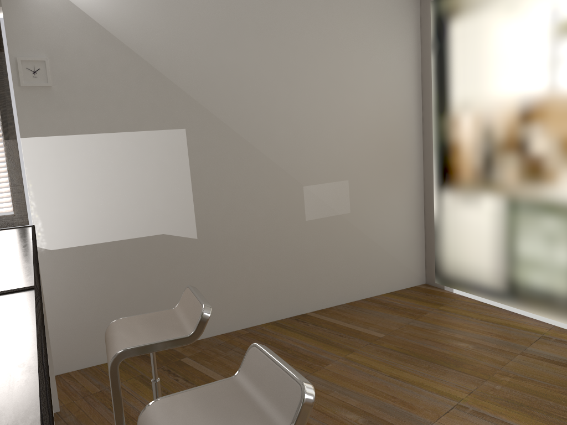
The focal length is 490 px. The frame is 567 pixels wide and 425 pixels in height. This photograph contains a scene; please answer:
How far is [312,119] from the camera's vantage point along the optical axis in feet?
13.6

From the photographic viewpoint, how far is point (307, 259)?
4.27 m

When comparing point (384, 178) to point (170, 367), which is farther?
point (384, 178)

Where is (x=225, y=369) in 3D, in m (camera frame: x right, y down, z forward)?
(-0.40, 1.07, 3.35)

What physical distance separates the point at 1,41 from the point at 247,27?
172 centimetres

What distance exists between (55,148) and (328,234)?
2280mm

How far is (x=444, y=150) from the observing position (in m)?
4.47

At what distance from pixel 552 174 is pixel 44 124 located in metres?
3.56

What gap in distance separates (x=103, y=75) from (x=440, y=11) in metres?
2.90

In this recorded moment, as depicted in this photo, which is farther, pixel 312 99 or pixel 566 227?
pixel 312 99

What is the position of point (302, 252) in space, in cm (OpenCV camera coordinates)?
(16, 34, 424)

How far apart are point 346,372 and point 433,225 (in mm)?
2074

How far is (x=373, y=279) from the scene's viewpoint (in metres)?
4.63

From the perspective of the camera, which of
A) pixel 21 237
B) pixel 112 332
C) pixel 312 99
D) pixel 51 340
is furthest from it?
pixel 312 99

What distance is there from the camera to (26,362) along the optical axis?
0.97 metres

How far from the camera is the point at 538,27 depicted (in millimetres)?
3530

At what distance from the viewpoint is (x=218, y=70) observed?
12.2 ft

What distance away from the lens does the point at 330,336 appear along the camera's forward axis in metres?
3.80

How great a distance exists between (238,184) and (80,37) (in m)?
1.51

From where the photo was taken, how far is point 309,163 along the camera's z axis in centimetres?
418

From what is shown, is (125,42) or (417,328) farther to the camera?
(417,328)

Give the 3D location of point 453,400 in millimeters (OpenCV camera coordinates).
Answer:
(964, 1071, 2789)

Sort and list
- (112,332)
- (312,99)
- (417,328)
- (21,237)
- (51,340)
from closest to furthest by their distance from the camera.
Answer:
(112,332)
(21,237)
(51,340)
(417,328)
(312,99)
